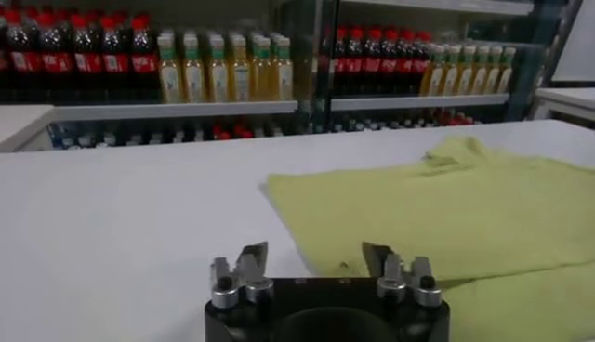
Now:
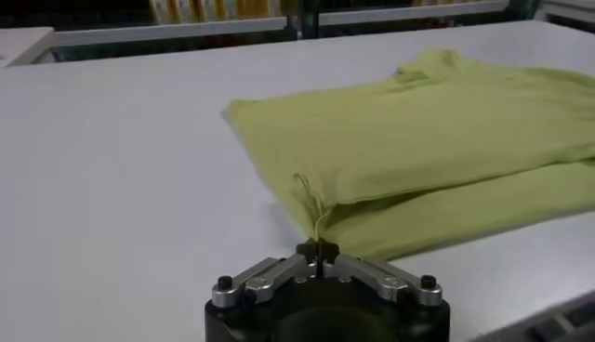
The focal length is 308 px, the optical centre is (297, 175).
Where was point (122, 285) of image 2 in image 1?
out of view
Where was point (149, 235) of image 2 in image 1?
out of view
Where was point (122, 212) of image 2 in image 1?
out of view
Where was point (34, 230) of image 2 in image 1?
out of view
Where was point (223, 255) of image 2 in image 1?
out of view
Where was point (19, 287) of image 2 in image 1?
out of view
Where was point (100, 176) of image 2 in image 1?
out of view
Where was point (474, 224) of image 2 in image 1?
out of view
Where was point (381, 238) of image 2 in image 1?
out of view
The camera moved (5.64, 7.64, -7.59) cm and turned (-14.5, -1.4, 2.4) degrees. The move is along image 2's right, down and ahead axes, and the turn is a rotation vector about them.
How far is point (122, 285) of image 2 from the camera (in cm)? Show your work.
Match in image 1: out of view, so can't triangulate
Depth by eye ≈ 20.9 cm
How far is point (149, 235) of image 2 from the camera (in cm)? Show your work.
Match in image 1: out of view, so can't triangulate
Depth by eye ≈ 24.0 cm
